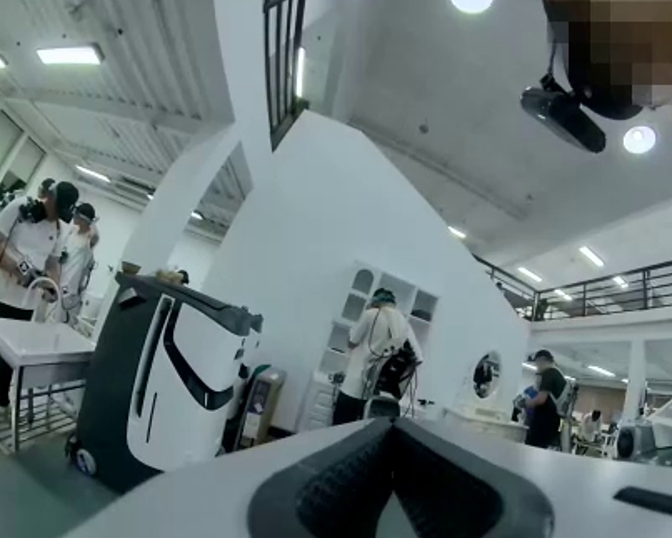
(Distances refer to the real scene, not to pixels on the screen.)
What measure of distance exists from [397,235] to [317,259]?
35.85 inches

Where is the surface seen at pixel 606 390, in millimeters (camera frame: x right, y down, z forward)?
(7096, 3180, 3831)

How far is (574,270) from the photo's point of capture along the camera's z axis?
536.7 centimetres

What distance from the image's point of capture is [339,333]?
7.178ft

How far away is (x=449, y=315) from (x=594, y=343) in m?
3.43

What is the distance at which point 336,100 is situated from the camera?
4150mm

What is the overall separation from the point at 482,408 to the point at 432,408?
23.50 inches

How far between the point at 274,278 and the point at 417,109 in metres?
4.55

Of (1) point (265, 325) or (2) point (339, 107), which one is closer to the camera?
(1) point (265, 325)

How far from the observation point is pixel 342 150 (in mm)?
2931

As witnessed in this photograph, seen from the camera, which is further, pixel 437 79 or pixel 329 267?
pixel 437 79

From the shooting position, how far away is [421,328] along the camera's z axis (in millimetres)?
2357

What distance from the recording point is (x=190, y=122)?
7.349 ft

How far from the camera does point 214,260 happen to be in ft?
8.03

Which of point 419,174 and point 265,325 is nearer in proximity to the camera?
point 265,325

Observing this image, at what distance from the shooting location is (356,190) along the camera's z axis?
9.155 ft

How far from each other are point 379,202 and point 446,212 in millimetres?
4921

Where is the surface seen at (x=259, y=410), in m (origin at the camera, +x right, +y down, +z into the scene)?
(-0.553, 0.944, 1.561)

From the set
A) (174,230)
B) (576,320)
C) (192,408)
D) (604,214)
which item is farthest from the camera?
(604,214)

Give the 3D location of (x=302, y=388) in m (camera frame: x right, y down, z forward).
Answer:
(-0.337, 1.097, 2.188)

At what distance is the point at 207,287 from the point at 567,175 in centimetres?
658.9

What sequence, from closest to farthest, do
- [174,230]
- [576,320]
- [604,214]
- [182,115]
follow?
[174,230] < [182,115] < [576,320] < [604,214]

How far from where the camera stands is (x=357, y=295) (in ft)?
7.54
